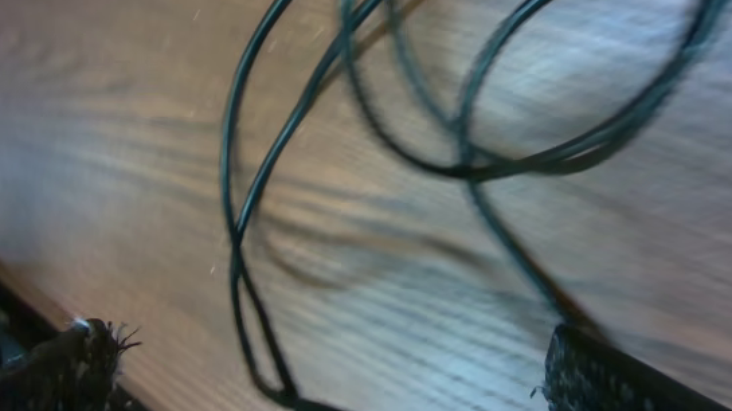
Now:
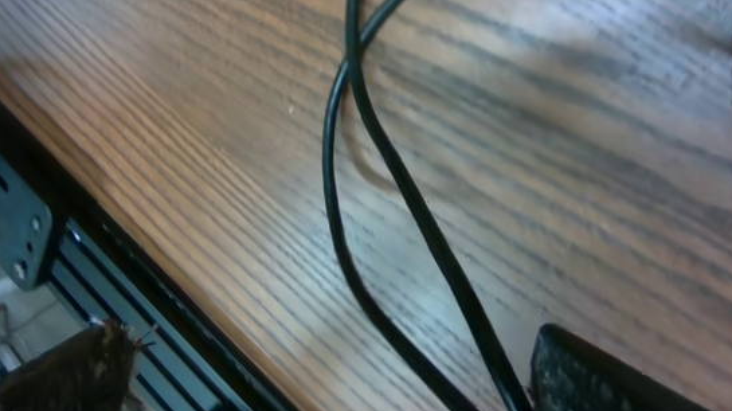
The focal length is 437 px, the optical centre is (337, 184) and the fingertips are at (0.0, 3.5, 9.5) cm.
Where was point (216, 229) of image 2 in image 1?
[186, 373]
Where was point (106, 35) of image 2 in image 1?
[84, 237]
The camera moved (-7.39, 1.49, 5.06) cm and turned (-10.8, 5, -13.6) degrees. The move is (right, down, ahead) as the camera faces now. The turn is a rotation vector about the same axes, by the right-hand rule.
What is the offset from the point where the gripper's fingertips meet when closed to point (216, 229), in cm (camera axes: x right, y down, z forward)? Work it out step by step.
Same point in image 1: (186, 373)
Lens distortion: small
Corrected for the turn = (186, 373) rotated by (10.8, -5, 13.6) degrees = (121, 244)
Disparity in x = 121 - 216 = -95 px
Pixels from centre = 121 - 337 = -216 px
Depth = (focal length * move right - pixels from centre * move ahead) / disparity = (437 * (-7.39) - (-216) * 5.06) / (-95) = (-3229.43 - (-1092.96)) / (-95) = -2136.47 / (-95) = 22.5 cm
Right of the camera = (x - centre x) * depth / focal length = (216 - 337) * 22.5 / 437 = -6.2 cm
Down from the camera = (y - centre y) * depth / focal length = (229 - 184) * 22.5 / 437 = 2.3 cm
Offset = (right, down, depth) - fingertips = (-6.2, 2.3, 22.5) - (0.0, 3.5, 9.5) = (-6.2, -1.2, 13.0) cm
Between the fingers? no
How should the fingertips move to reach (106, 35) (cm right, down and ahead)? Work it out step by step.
Same point in image 1: (84, 237)
Lens distortion: small
Corrected for the turn = (84, 237) rotated by (10.8, -5, 13.6) degrees = (32, 86)
Disparity in x = 32 - 106 = -74 px
Pixels from centre = 32 - 337 = -305 px
Depth = (focal length * move right - pixels from centre * move ahead) / disparity = (437 * (-7.39) - (-305) * 5.06) / (-74) = (-3229.43 - (-1543.3)) / (-74) = -1686.13 / (-74) = 22.8 cm
Right of the camera ≈ -12.2 cm
Down from the camera ≈ -7.9 cm
Offset = (right, down, depth) - fingertips = (-12.2, -7.9, 22.8) - (0.0, 3.5, 9.5) = (-12.2, -11.4, 13.3) cm
Between the fingers? no
